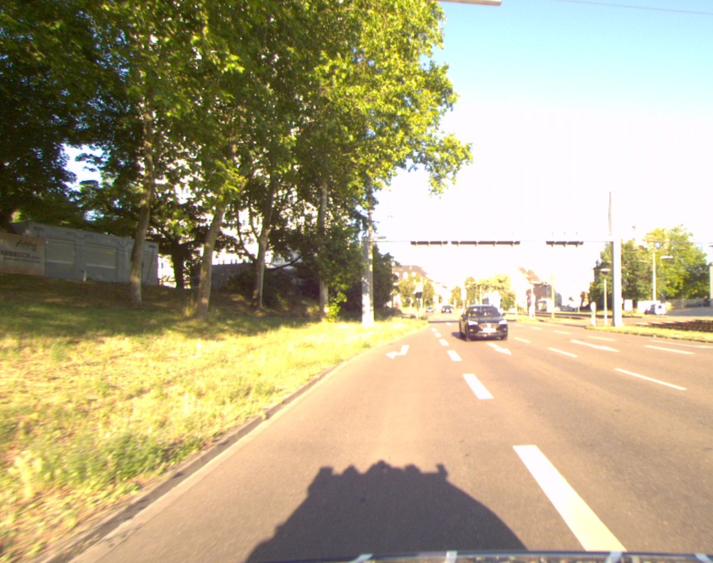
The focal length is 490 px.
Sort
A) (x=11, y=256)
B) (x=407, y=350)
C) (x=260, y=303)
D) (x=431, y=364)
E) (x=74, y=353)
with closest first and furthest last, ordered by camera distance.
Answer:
(x=74, y=353) < (x=431, y=364) < (x=407, y=350) < (x=11, y=256) < (x=260, y=303)

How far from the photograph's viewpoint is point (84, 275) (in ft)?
92.2

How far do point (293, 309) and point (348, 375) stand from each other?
28849mm

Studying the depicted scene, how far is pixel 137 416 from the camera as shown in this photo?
8099 millimetres

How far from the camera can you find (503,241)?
30.1 m

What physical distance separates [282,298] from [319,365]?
2712cm

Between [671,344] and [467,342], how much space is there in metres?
8.45

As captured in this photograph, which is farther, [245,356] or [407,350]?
[407,350]

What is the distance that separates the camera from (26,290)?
2344 centimetres

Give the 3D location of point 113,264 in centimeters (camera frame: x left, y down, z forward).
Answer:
(1306, -83, 3074)

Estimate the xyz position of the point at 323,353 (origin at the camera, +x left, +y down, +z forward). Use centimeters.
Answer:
(97, 257, 1761)

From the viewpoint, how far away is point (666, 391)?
26.1 feet

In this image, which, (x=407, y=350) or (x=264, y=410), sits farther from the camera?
(x=407, y=350)

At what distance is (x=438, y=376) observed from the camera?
11.7m

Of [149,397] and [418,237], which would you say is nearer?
[149,397]

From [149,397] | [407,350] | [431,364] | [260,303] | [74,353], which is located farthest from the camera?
[260,303]

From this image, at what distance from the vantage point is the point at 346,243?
2781cm

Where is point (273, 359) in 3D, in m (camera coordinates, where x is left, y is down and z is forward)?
(2.34, 2.42, 15.55)

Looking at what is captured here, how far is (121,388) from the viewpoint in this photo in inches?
390

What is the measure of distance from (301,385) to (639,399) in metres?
6.63

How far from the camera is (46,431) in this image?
6.74m

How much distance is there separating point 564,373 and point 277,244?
3224cm

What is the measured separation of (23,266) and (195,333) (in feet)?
40.8
